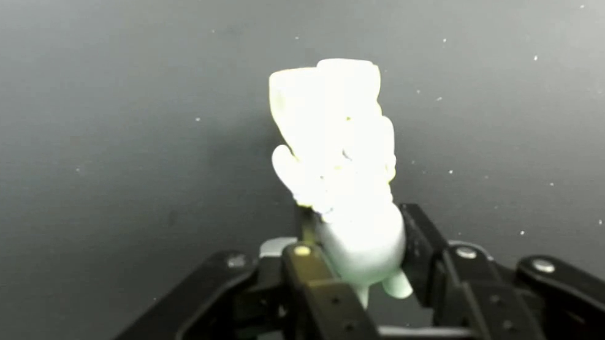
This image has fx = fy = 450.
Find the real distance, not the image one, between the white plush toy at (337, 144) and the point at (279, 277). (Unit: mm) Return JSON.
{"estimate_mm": 51}
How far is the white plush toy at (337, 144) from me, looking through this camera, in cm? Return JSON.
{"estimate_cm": 15.2}
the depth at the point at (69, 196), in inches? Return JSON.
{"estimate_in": 8.7}
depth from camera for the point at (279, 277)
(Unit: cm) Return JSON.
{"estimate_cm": 12.3}
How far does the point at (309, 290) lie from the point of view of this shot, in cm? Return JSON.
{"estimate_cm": 10.1}
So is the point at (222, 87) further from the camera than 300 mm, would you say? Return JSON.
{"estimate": false}
